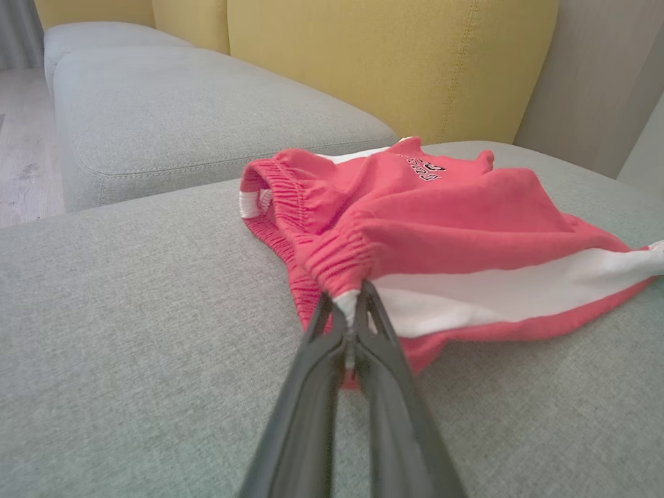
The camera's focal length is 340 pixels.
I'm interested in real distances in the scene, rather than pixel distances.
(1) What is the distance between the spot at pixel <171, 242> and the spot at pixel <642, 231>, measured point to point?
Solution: About 45.3 centimetres
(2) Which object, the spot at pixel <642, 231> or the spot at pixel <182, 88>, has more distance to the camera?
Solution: The spot at pixel <182, 88>
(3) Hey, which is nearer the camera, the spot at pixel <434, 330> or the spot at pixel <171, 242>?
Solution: The spot at pixel <434, 330>
